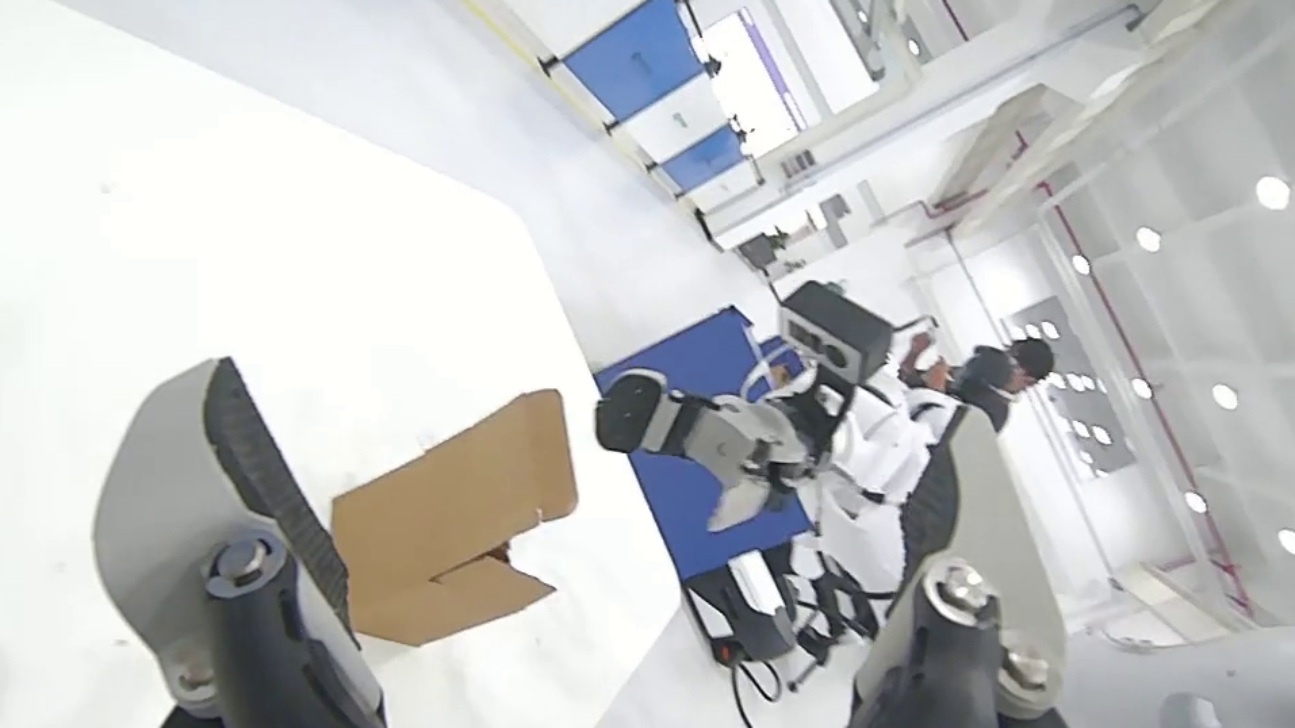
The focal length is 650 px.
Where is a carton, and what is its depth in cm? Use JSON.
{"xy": [455, 516], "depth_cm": 35.4}
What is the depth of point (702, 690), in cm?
249.4
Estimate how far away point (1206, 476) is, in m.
6.245
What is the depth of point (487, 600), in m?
0.380
